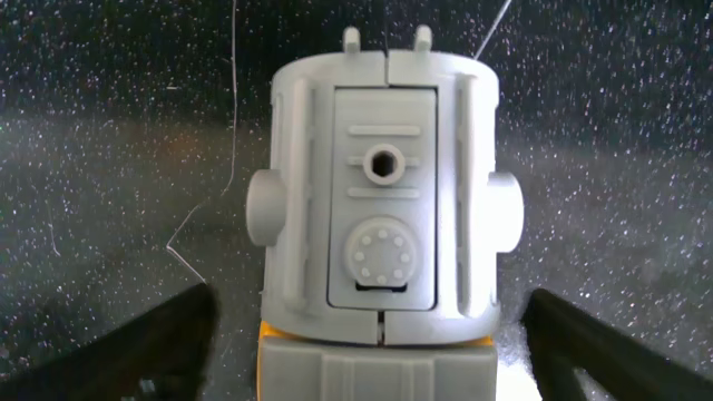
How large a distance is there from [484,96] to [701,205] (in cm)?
10.4

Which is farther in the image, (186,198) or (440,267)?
(186,198)

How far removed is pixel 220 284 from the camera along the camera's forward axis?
0.122 m

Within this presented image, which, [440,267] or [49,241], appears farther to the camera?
[49,241]

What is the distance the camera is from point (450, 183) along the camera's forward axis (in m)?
0.071

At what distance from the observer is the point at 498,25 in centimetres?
12.8

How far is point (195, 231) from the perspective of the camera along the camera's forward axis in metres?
0.124

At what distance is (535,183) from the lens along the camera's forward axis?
122mm

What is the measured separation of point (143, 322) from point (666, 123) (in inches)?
6.55

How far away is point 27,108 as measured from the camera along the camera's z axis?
13.0cm

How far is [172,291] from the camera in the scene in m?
0.122

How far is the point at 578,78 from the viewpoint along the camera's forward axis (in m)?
0.125

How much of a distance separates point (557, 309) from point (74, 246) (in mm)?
150

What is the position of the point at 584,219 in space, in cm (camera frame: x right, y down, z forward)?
(7.9, 0.6, 12.0)

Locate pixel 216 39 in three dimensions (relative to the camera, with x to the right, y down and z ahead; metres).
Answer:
(-0.048, -0.059, 0.130)

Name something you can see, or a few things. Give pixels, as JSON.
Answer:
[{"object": "grey robot toy", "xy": [384, 201]}]

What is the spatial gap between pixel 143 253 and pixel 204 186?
0.102 ft
